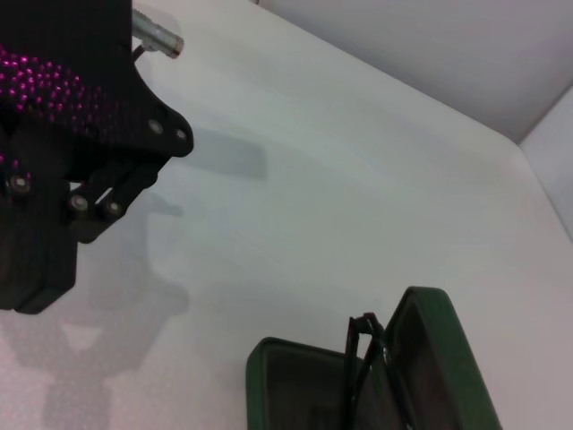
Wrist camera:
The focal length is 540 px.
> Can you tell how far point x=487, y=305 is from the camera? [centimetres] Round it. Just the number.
43
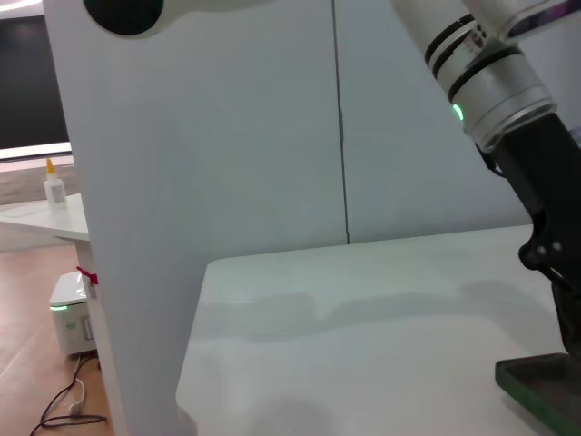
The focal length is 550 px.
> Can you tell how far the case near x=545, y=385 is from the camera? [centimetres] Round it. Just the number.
41
